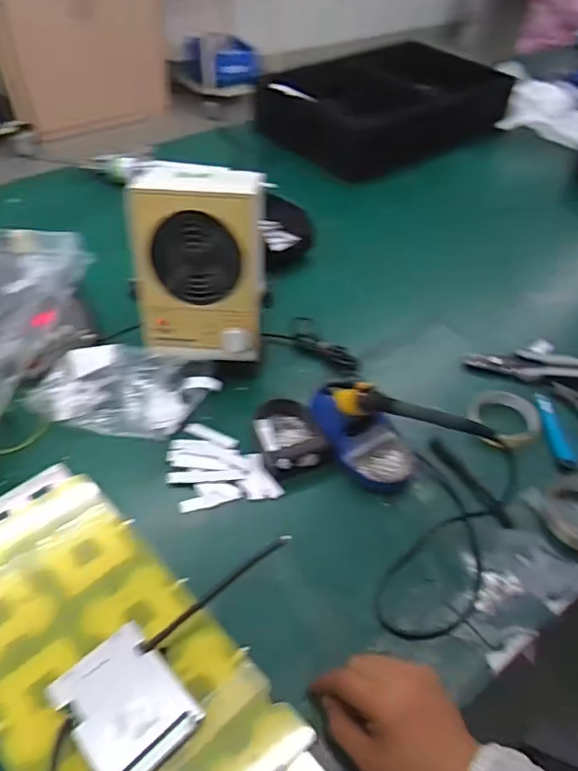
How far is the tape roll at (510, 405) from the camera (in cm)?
72.9
